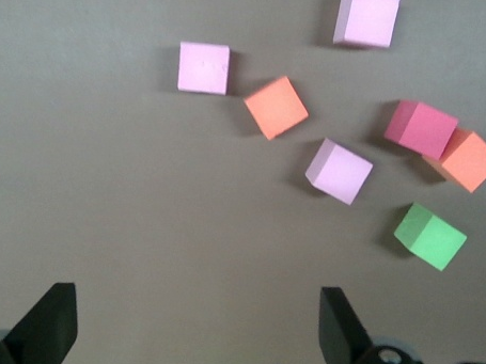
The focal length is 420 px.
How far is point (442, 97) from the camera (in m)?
0.59
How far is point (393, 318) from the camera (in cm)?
65.6
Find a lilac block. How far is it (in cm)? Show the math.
Position in the image: (203, 62)
Opposite edges: (201, 92), (205, 43)
Span in pixels = sqrt((205 - 201)^2 + (92 - 43)^2) = 49 px
True span: about 6.2 cm
Depth = focal length * true span / span in pixels = 420 * 6.2 / 49 = 53.1 cm
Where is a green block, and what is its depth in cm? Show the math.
Position in the image: (424, 233)
Opposite edges: (417, 254), (441, 219)
Span in pixels = sqrt((441 - 417)^2 + (254 - 219)^2) = 42 px
True span: about 5.9 cm
Depth = focal length * true span / span in pixels = 420 * 5.9 / 42 = 59.0 cm
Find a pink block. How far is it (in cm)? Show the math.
Position in the image: (366, 14)
Opposite edges: (339, 14), (394, 23)
Span in pixels = sqrt((394 - 339)^2 + (23 - 14)^2) = 56 px
True span: about 6.9 cm
Depth = focal length * true span / span in pixels = 420 * 6.9 / 56 = 51.8 cm
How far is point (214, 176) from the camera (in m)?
0.62
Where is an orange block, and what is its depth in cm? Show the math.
Position in the image: (277, 109)
Opposite edges: (263, 87), (289, 129)
Span in pixels = sqrt((289 - 263)^2 + (129 - 87)^2) = 49 px
True span: about 6.4 cm
Depth = focal length * true span / span in pixels = 420 * 6.4 / 49 = 54.9 cm
